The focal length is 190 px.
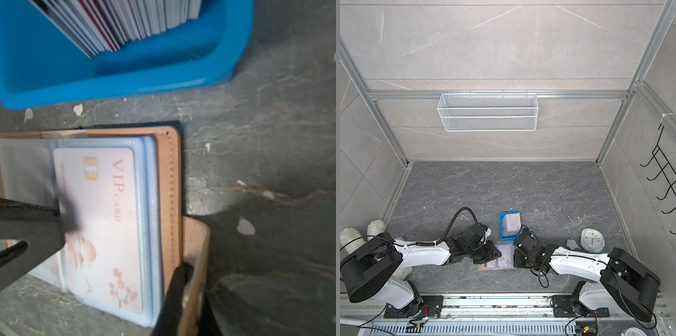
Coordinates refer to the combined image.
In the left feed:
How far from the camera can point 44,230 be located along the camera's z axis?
0.349ft

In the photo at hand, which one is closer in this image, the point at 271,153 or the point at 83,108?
the point at 271,153

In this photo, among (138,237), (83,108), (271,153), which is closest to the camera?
(271,153)

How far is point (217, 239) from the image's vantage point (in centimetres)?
8.7

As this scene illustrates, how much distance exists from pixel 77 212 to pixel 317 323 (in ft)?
0.415

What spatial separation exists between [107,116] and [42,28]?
43 mm

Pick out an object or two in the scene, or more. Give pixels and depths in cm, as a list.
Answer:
- card holder (170, 186): 9.1 cm

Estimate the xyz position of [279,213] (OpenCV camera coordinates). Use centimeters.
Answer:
(4.6, 1.7, 7.3)

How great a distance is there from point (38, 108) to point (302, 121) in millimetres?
159

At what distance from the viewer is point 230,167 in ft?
0.265

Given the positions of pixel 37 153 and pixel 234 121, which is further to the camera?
pixel 37 153

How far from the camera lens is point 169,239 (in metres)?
0.094

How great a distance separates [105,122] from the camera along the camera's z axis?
0.113m

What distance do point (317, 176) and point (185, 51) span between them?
0.073 m

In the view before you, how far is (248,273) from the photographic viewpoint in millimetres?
82

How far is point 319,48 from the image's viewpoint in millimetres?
61

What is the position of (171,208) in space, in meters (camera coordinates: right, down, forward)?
(0.002, 0.018, 0.092)

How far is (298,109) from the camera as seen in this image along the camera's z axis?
6.6 cm
